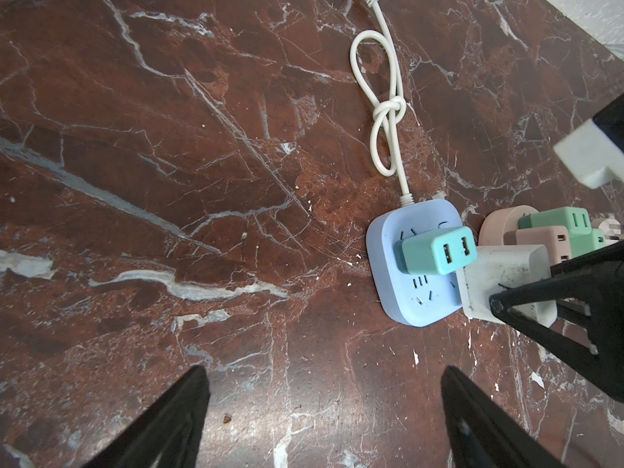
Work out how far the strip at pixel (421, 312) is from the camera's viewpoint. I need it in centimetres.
21.9 centimetres

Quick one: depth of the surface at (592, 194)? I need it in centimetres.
40.0 centimetres

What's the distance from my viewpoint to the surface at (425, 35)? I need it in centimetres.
30.5 centimetres

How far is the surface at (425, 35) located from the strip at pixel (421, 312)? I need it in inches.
11.8 inches

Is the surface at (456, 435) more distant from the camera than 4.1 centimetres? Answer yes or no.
yes

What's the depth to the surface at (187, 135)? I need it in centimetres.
20.3 centimetres

